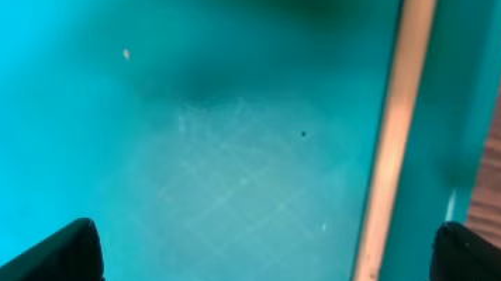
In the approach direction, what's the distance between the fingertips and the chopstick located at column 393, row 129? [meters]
It's 0.034 m.

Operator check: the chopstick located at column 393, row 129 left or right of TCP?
Hmm, right.

